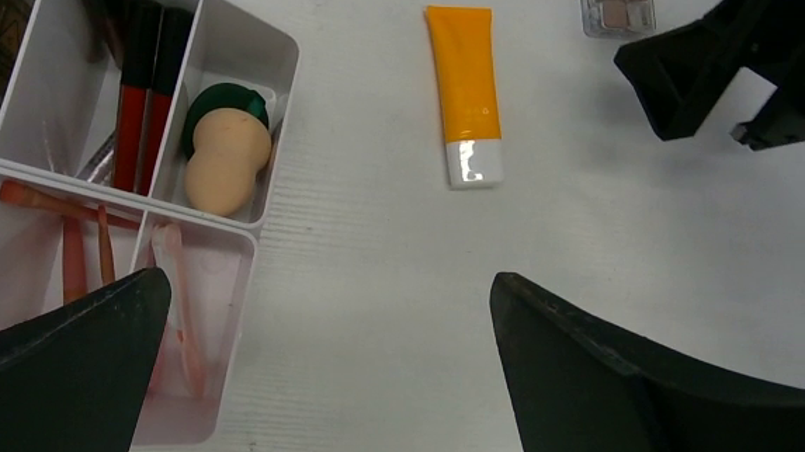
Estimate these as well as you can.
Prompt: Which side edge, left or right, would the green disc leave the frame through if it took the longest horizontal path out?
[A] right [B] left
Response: [A] right

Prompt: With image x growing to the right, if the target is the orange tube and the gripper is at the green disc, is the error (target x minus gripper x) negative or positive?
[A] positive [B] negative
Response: [A] positive

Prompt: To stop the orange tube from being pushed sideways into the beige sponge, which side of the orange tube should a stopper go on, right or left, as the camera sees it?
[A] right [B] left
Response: [B] left

